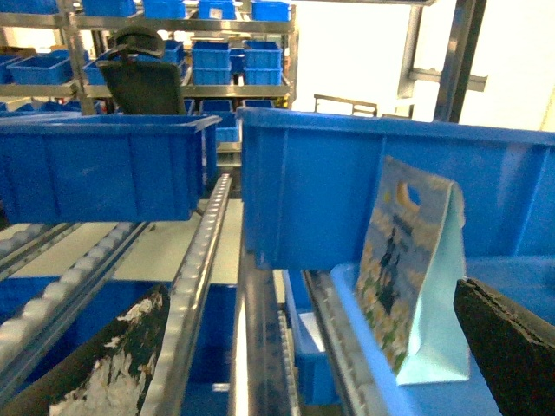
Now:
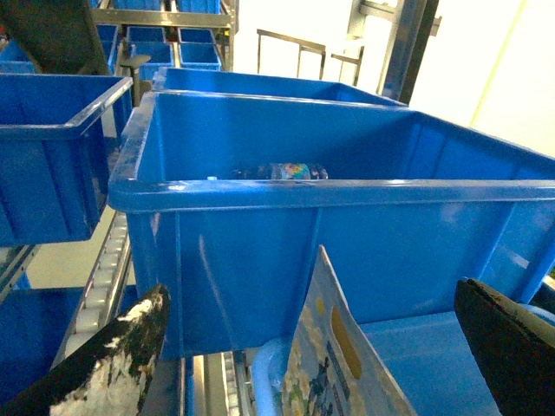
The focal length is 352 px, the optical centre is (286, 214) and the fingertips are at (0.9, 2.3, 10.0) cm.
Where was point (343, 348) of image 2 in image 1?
[406, 204]
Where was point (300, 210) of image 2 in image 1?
[370, 138]
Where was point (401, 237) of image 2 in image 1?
[453, 172]
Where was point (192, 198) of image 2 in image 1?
[297, 117]
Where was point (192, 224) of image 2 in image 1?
[294, 141]
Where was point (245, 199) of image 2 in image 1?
[332, 122]
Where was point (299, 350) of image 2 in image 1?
[370, 246]
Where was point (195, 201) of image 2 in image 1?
[298, 120]
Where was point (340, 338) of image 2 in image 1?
[403, 201]
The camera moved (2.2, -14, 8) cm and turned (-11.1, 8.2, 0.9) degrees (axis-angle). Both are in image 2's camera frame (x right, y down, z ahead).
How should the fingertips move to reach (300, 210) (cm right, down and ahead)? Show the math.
In image 1: (370, 138)
Lens distortion: small
Without the rotation = (370, 138) rotated by (11.1, -8.2, -0.9) degrees = (320, 64)
Disparity in y = 64 - 210 = -146 px
Pixels from centre = 64 - 214 = -150 px
Depth = (focal length * move down - pixels from centre * move ahead) / disparity = (352 * (-14) - (-150) * 8) / (-146) = (-4928 - (-1200)) / (-146) = -3728 / (-146) = 25.5 cm
Right of the camera = (x - centre x) * depth / focal length = (300 - 286) * 25.5 / 352 = 1.0 cm
Down from the camera = (y - centre y) * depth / focal length = (210 - 214) * 25.5 / 352 = -0.3 cm
From the fingertips = (right, down, depth) - fingertips = (1.0, -0.3, 25.5) - (0.9, 2.3, 10.0) = (0.1, -2.6, 15.5) cm
Would the fingertips close on that exact spot? no
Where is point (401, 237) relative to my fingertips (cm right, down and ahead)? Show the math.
In image 1: (453, 172)
Lens distortion: small
Without the rotation = (453, 172) rotated by (11.1, -8.2, -0.9) degrees = (399, 102)
Disparity in y = 102 - 237 = -135 px
Pixels from centre = 102 - 214 = -112 px
Depth = (focal length * move down - pixels from centre * move ahead) / disparity = (352 * (-14) - (-112) * 8) / (-135) = (-4928 - (-896)) / (-135) = -4032 / (-135) = 29.9 cm
Right of the camera = (x - centre x) * depth / focal length = (401 - 286) * 29.9 / 352 = 9.8 cm
Down from the camera = (y - centre y) * depth / focal length = (237 - 214) * 29.9 / 352 = 2.0 cm
From the fingertips = (right, down, depth) - fingertips = (9.8, 2.0, 29.9) - (0.9, 2.3, 10.0) = (8.9, -0.3, 19.9) cm
Would the fingertips close on that exact spot? no
